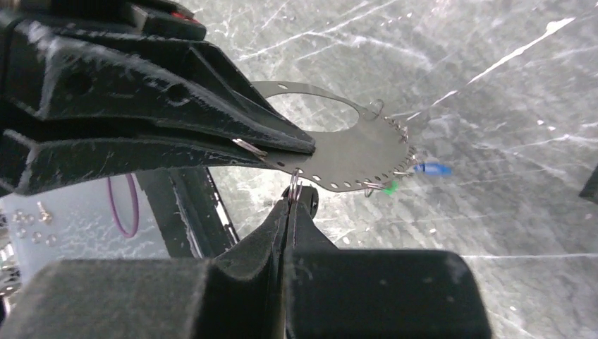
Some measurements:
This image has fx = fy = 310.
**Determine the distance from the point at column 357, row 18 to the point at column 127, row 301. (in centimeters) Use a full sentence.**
The point at column 357, row 18 and the point at column 127, row 301 sit about 39.1 cm from each other.

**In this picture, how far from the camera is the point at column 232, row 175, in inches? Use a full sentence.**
The point at column 232, row 175 lies at roughly 16.6 in from the camera.

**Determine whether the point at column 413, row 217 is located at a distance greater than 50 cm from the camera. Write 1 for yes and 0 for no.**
0

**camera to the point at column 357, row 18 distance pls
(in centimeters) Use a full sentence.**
The z-distance from the camera to the point at column 357, row 18 is 36.2 cm.

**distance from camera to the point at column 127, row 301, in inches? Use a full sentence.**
The camera sees the point at column 127, row 301 at a depth of 1.2 in.

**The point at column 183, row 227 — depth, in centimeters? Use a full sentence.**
The z-distance from the camera to the point at column 183, row 227 is 44.3 cm.

